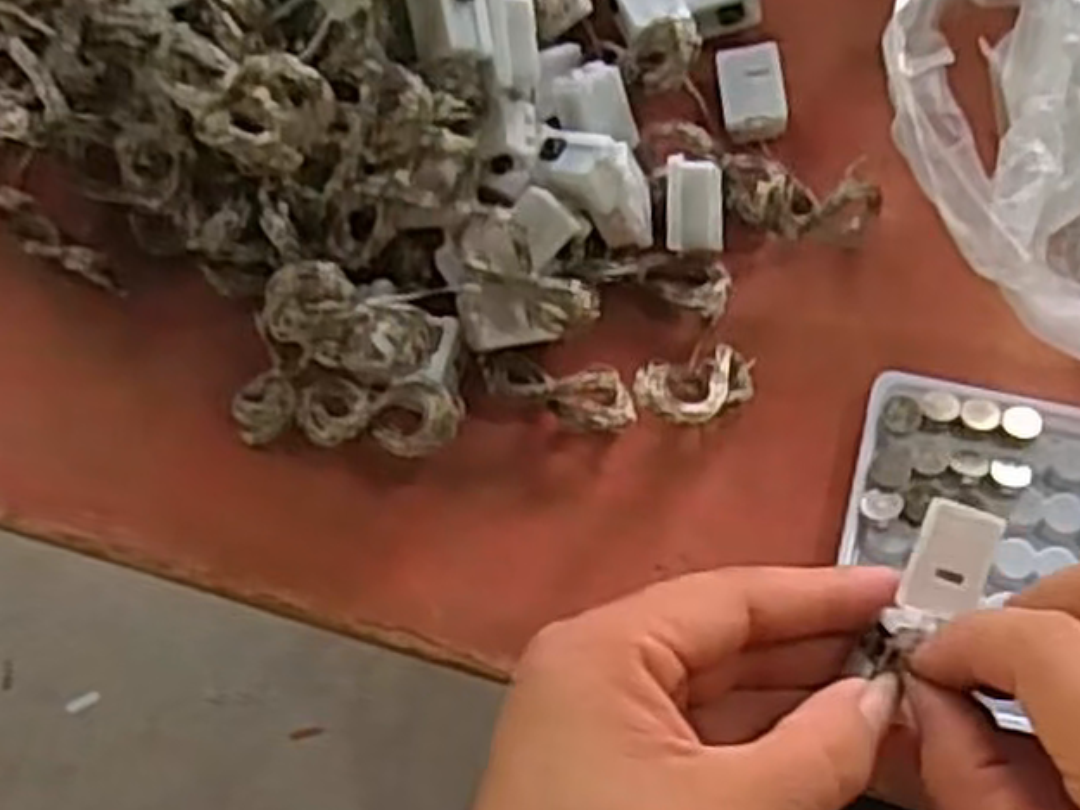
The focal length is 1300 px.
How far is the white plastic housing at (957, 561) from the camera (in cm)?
30.3
